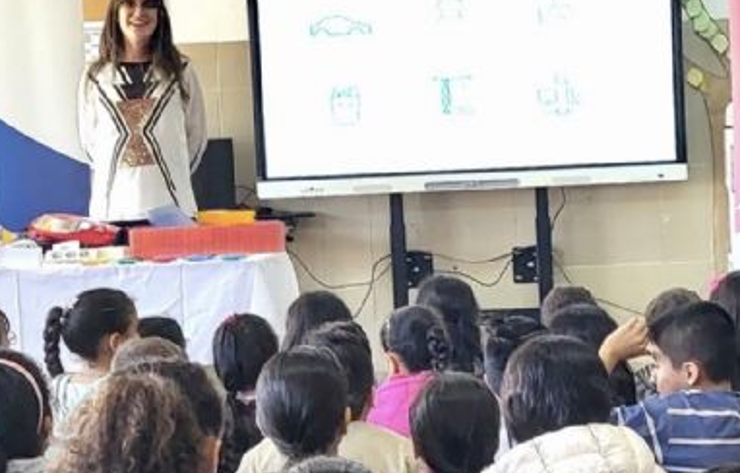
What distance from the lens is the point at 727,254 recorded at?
6.32m

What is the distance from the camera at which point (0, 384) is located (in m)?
2.18

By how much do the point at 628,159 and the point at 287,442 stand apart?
402 centimetres

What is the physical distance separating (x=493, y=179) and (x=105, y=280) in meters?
2.30

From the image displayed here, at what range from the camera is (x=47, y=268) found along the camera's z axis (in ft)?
13.5

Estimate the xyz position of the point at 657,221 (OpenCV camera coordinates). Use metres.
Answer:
(1.16, -0.06, 6.29)

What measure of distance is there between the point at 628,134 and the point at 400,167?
2.94 feet

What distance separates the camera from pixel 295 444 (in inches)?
89.4

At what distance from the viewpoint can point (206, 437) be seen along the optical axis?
6.24ft

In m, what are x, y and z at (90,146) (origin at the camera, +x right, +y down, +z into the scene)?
(-0.88, -0.28, 4.86)

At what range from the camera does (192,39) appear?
6153 mm

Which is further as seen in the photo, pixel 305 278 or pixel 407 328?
pixel 305 278

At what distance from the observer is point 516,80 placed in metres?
6.07

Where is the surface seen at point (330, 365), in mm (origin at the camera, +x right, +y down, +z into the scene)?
(-59, 192, 2316)

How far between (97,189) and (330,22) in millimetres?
1568

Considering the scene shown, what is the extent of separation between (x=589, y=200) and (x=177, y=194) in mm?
2112

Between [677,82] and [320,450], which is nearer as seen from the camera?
[320,450]

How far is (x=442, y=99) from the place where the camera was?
6.09m

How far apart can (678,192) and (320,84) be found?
4.93ft

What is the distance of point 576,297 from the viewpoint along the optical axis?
3.72m

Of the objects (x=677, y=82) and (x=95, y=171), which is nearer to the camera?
(x=95, y=171)

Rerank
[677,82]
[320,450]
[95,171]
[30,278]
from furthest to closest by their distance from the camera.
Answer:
[677,82] → [95,171] → [30,278] → [320,450]

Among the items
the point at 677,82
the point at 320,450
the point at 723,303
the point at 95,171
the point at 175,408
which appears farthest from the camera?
the point at 677,82
